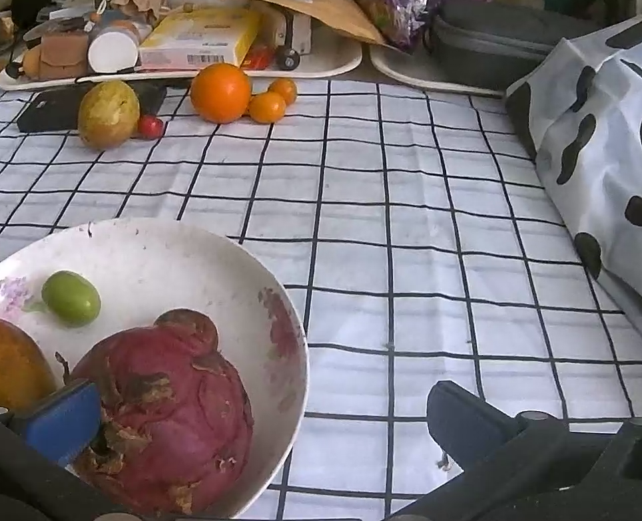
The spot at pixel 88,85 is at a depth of 45.2 centimeters.
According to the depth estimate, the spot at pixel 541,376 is 24.9 centimeters from the camera.
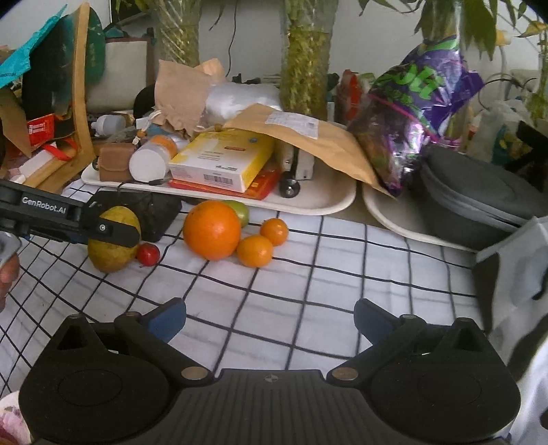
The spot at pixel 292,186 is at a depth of 28.8 centimeters.
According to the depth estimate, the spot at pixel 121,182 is 30.7 centimeters from the camera.
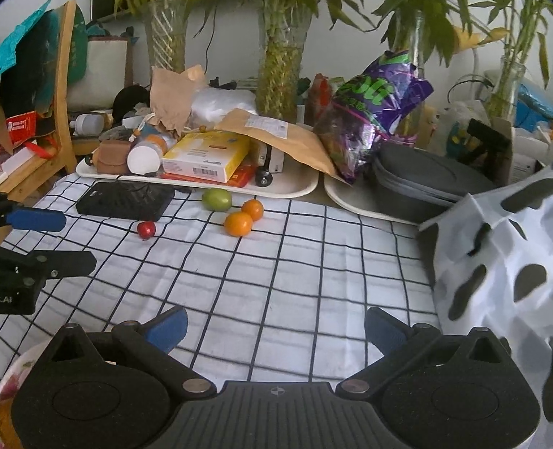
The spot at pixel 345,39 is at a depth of 74.9 centimeters.
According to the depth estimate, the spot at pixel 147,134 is 38.1 centimeters from the camera.
